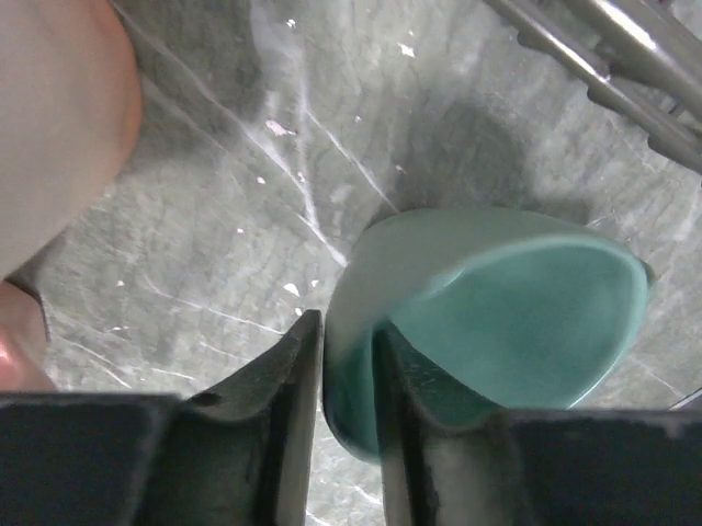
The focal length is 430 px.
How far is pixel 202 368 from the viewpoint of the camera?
0.21 metres

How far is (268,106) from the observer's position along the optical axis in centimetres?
14.1

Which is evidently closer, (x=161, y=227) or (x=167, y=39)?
(x=167, y=39)

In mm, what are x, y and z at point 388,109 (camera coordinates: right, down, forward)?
(13, -52, 142)

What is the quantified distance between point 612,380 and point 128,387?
0.808ft

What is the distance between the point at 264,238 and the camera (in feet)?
0.55

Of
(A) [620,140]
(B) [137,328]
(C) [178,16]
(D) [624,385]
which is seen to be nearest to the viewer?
(C) [178,16]

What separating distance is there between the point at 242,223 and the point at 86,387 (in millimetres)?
131

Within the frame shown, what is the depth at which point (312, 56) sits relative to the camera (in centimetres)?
13.3

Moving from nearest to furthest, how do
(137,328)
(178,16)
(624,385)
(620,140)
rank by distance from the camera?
1. (178,16)
2. (620,140)
3. (137,328)
4. (624,385)

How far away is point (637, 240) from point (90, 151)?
19.3 centimetres

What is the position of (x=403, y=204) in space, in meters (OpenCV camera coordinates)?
(0.020, -0.023, 0.161)

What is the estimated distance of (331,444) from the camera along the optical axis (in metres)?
0.24

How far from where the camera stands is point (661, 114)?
144mm

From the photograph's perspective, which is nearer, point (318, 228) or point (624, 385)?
point (318, 228)

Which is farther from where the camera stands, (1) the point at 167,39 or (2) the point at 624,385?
(2) the point at 624,385

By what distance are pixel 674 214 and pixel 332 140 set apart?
13.5 centimetres

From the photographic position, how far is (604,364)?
5.14 inches

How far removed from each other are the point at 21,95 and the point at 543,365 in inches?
6.04

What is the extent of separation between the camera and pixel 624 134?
0.15 metres

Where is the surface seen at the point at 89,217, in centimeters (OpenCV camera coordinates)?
(-9.9, -1.8, 16.2)

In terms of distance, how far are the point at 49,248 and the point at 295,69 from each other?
121mm

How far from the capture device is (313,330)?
0.382 ft
